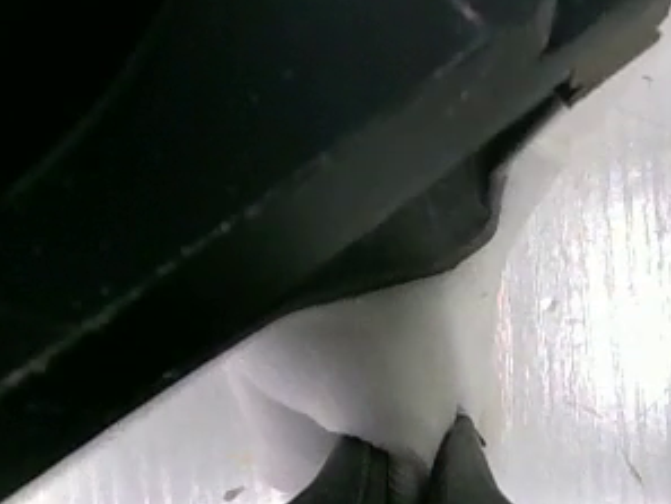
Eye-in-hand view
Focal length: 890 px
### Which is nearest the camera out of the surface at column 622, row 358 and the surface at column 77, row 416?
surface at column 77, row 416

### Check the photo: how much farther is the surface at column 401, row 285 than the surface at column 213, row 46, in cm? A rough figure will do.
10

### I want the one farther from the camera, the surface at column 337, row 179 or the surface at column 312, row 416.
surface at column 312, row 416

